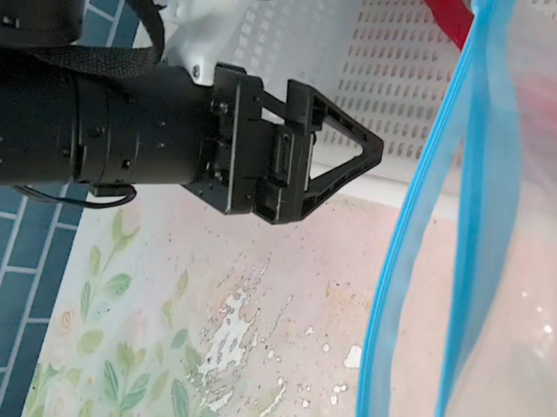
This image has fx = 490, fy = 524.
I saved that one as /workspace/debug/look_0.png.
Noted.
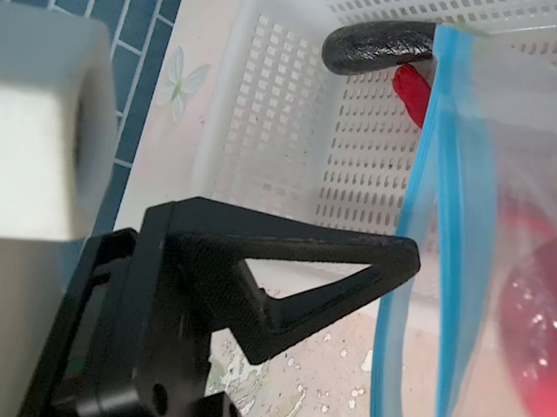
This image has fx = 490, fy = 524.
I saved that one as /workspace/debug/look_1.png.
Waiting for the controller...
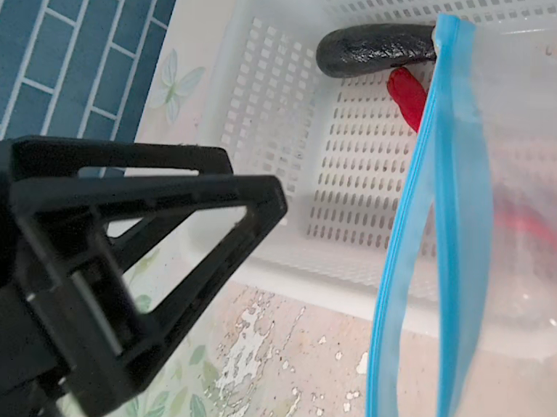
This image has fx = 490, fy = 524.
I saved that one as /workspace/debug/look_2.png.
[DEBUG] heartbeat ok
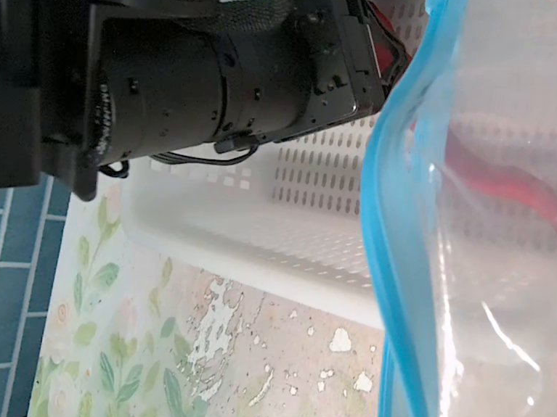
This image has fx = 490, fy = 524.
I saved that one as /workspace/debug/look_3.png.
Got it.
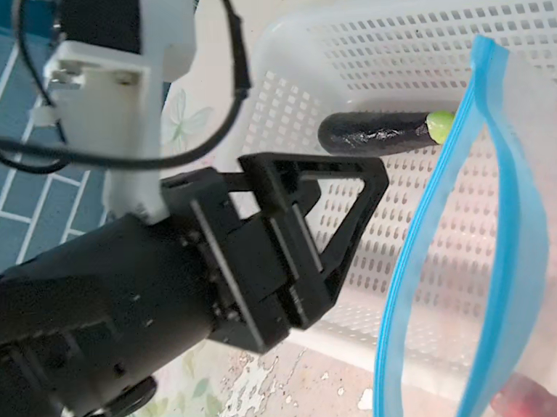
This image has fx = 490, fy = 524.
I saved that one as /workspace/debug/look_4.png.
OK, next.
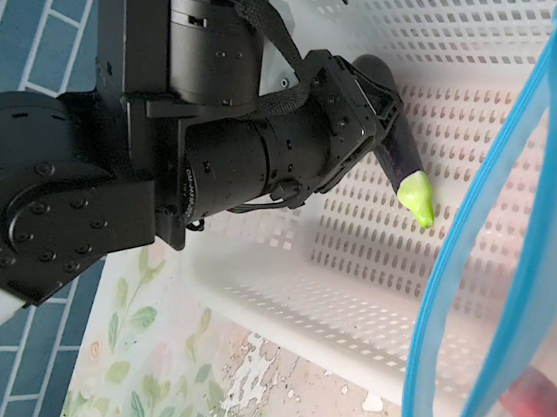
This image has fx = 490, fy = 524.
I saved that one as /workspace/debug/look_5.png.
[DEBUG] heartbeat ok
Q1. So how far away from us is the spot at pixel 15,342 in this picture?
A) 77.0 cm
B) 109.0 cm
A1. A)

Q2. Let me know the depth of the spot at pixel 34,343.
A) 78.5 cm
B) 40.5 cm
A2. A)

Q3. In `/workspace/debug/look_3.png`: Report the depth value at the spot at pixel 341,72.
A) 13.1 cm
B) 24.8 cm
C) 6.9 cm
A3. B)

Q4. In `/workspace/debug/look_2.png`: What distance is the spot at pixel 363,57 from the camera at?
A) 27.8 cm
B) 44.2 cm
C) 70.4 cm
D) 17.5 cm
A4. B)

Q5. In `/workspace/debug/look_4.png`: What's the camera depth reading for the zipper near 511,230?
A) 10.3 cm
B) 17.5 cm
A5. A)

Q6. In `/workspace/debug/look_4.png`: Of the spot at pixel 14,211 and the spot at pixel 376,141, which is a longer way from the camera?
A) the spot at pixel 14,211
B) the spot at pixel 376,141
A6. A)

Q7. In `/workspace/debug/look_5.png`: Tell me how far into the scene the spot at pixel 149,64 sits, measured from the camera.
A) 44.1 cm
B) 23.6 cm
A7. B)

